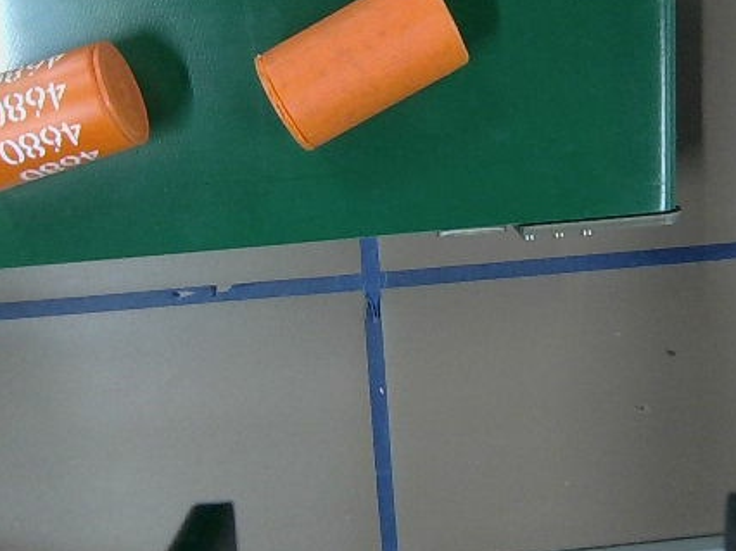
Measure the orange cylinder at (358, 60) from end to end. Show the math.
True size ≈ 8.2 cm
Edges: (274, 108), (448, 11)
Size in the image = √((448 - 274)² + (108 - 11)²) = 199 px
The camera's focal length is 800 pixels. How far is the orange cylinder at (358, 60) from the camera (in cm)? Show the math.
Distance from the camera = focal length × true size / size in the image = 800 × 8.2 / 199 = 33.0 cm
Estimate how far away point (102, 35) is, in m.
0.36
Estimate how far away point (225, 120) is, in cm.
36.7
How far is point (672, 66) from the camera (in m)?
0.37
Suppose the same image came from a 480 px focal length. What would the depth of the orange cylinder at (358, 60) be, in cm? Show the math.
Distance from the camera = focal length × true size / size in the image = 480 × 8.2 / 199 = 19.8 cm
